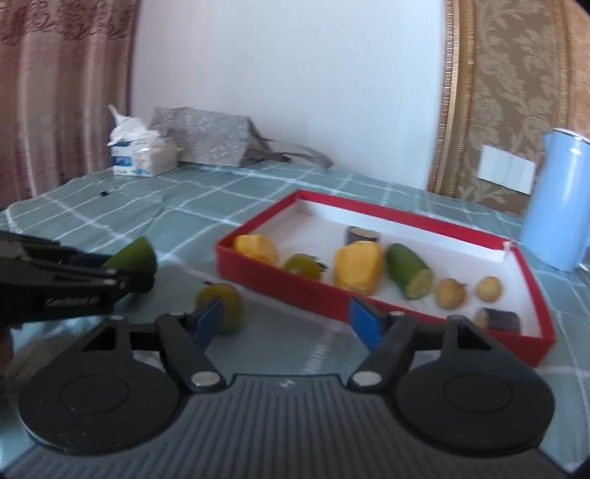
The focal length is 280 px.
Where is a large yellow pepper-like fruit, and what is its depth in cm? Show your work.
Position in the image: (357, 261)
Endpoints: (334, 259), (382, 271)
Size in the image = √((382 - 334)² + (271 - 259)²) = 49 px
Physical size ≈ 4.5 cm
Depth = focal length · physical size / size in the image = 280 · 4.5 / 49 = 25.7 cm
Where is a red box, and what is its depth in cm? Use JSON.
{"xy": [453, 247], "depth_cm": 31.5}
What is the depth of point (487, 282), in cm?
22.3
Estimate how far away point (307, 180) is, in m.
0.558
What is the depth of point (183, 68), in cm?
89.8
